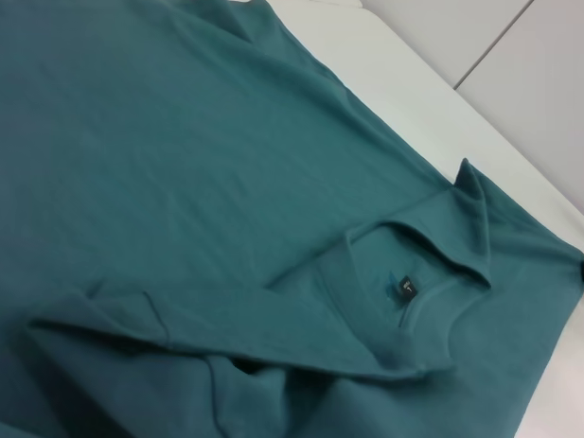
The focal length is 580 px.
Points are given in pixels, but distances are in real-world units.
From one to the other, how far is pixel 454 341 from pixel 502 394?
0.046 meters

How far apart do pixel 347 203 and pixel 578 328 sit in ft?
0.871

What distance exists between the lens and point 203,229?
34.8 centimetres

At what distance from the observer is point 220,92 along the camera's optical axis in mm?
474

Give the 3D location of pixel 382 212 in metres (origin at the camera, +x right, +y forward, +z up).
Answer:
(0.076, 0.486, 0.006)

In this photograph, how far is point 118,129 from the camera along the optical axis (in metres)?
0.368

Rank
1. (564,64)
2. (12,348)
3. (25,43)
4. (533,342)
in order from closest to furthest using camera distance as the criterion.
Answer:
1. (12,348)
2. (25,43)
3. (533,342)
4. (564,64)

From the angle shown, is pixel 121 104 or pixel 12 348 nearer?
pixel 12 348

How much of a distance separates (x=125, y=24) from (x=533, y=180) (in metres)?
0.577

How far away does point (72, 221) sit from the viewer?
0.293 metres

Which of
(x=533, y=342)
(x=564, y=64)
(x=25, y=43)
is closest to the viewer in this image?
(x=25, y=43)

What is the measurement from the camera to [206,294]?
0.309 m

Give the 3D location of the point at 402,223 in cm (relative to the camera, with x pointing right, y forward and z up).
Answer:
(9.0, 47.0, -0.4)

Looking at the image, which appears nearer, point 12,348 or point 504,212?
point 12,348

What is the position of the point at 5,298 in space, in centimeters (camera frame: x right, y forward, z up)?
(-12.1, 24.5, -3.4)

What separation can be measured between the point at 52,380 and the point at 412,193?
0.378 meters

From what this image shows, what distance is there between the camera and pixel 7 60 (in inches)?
13.76

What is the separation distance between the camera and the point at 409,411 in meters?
0.338

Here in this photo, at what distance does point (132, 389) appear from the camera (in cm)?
23.9

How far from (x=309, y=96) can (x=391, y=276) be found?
201mm

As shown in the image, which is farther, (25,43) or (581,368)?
(581,368)

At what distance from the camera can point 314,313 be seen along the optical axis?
0.346m

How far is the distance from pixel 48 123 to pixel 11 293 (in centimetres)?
12.3
